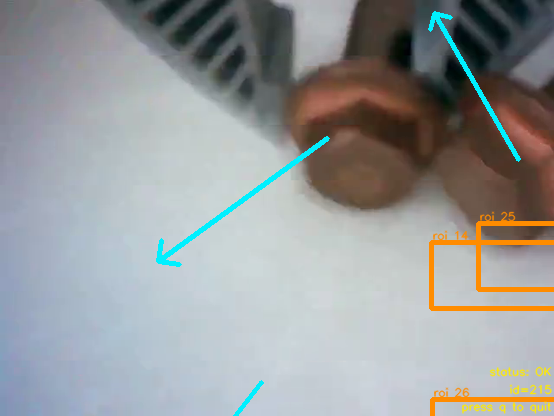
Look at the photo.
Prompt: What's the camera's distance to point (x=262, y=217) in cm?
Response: Close to 15.2 cm.

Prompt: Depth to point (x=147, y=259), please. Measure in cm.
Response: Depth: 14.8 cm.

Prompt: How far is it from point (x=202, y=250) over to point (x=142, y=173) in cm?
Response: roughly 3.8 cm

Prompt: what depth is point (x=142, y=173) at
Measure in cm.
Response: Depth: 13.4 cm.

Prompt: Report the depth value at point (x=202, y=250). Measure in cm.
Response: Looks like 15.2 cm.

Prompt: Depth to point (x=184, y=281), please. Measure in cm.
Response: About 15.6 cm from the camera.

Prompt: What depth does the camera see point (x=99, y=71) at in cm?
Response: The depth is 11.8 cm.

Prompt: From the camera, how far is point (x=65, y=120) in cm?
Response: Around 12.1 cm.

